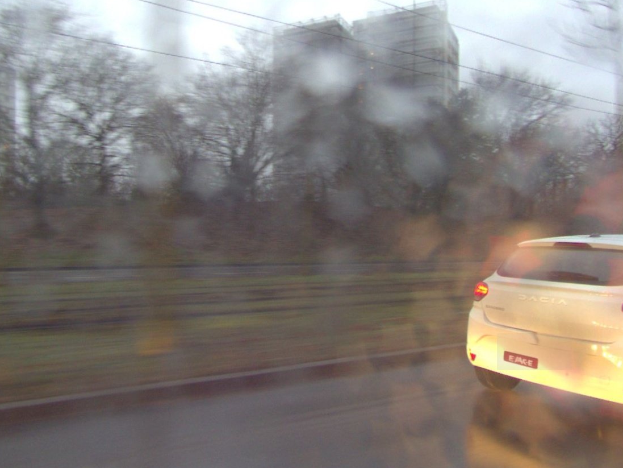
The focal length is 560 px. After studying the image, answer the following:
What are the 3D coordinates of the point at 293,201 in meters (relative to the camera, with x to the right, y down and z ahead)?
(-1.37, -2.26, 40.04)

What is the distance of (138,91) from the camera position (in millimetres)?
5685

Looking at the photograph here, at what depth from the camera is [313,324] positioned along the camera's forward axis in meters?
7.94

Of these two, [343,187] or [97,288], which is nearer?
[97,288]

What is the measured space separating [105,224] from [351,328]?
22585 millimetres

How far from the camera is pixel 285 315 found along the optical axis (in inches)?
342

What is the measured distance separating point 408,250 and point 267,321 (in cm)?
3062

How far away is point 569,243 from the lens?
4519mm

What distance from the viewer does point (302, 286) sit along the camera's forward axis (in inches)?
526

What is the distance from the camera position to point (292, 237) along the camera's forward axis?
3396 cm

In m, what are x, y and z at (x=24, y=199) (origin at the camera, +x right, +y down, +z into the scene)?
(-15.28, -1.75, 27.92)

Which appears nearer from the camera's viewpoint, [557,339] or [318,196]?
[557,339]

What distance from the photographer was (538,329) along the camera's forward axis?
14.1 feet

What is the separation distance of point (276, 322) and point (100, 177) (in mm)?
28104

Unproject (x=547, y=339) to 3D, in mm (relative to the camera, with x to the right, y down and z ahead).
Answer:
(1627, 705, 4226)

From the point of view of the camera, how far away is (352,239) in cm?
3680

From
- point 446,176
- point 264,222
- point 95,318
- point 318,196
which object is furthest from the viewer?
point 446,176

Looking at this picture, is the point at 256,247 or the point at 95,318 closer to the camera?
the point at 95,318

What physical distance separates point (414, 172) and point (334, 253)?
1211 cm

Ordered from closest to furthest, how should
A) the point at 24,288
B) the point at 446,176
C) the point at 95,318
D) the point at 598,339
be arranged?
the point at 598,339, the point at 95,318, the point at 24,288, the point at 446,176

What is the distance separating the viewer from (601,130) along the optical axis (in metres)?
12.3

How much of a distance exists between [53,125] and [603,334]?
28.6 m

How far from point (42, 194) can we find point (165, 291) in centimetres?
2185
